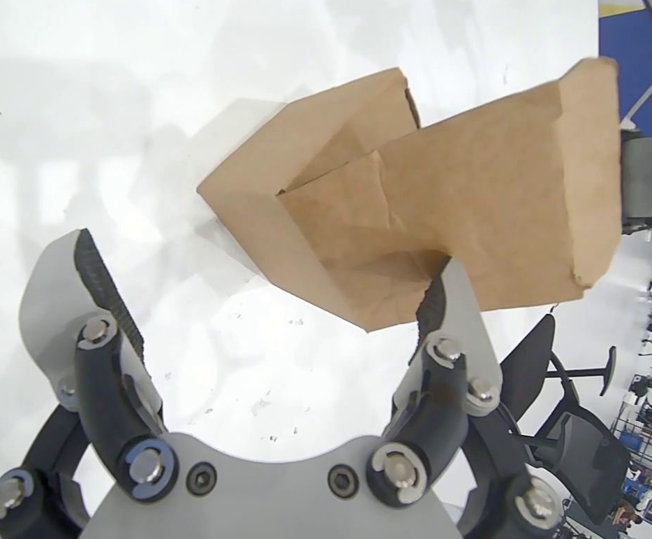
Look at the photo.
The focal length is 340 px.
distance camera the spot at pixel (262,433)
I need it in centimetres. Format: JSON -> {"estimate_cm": 24.3}
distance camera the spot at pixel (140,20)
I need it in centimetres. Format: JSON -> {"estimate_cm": 13.0}
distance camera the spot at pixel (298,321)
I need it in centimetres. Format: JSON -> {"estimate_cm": 23.9}
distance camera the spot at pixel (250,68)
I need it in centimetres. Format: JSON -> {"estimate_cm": 17.1}
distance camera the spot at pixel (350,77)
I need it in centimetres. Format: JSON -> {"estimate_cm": 21.8}
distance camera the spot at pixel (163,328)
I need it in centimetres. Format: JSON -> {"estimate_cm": 17.2}
